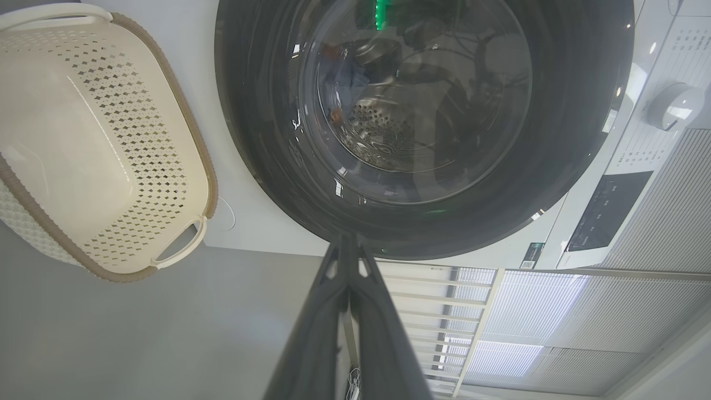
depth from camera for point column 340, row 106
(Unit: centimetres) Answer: 37.8 cm from the camera.
